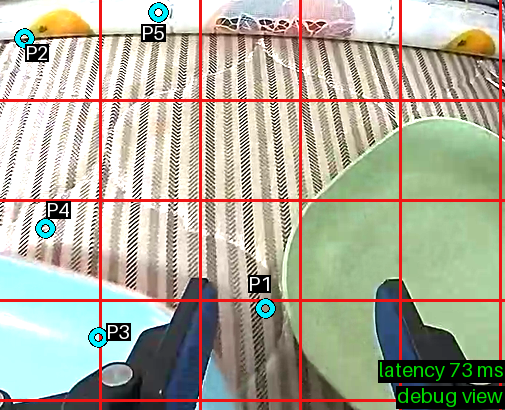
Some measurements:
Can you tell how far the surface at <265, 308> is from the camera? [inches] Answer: 6.6 inches
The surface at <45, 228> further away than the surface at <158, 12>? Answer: nope
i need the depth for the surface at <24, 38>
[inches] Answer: 8.7 inches
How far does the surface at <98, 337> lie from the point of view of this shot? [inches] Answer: 5.6 inches
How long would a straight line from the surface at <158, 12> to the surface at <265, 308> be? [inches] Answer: 6.2 inches
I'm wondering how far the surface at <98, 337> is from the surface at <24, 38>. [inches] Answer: 7.1 inches
